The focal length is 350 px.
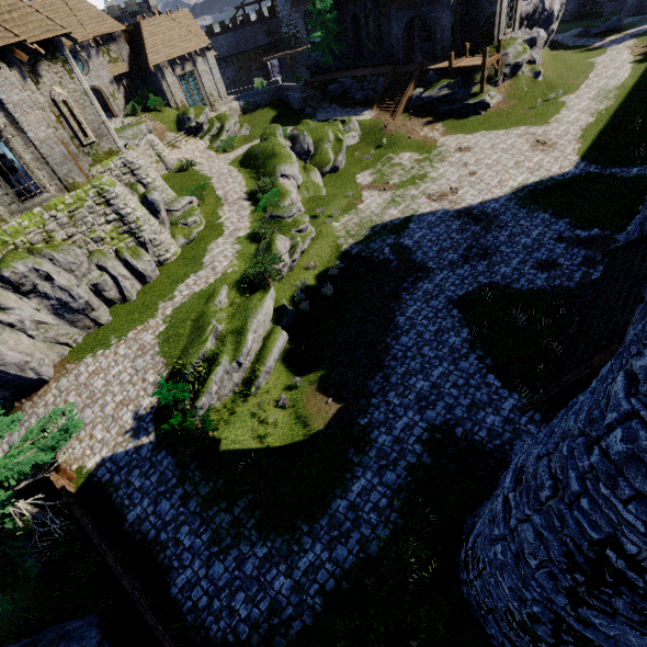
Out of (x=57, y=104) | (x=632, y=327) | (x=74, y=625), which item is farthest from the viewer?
(x=57, y=104)

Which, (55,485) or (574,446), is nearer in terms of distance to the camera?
(574,446)

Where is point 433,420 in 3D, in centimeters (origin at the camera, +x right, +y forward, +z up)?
(407, 1298, -359)

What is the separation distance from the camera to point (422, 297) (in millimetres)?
17714

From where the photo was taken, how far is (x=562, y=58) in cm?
3761

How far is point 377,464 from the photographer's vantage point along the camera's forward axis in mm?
12362

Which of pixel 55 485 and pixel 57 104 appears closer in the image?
pixel 55 485

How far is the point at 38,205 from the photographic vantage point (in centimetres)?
1692

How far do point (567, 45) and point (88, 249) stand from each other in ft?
186

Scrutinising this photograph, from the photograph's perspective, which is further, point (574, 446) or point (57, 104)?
point (57, 104)

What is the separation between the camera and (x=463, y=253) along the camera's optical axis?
1944cm

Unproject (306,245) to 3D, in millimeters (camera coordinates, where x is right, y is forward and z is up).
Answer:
(-1027, 21116, 4708)

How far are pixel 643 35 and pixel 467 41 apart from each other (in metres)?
22.4

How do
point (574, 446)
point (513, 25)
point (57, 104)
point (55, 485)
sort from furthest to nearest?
point (513, 25) → point (57, 104) → point (55, 485) → point (574, 446)

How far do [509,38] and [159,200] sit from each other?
37389mm

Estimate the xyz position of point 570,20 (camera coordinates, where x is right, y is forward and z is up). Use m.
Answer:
(36.72, 52.77, 45.03)

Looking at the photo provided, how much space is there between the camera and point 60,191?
57.0 feet

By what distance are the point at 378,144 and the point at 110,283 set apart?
2548 centimetres

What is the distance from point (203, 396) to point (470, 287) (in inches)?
528

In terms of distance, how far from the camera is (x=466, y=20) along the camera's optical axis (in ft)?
110

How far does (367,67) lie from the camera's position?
3993 cm

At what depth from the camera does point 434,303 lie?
17.3 m

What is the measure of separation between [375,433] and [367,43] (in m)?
45.0
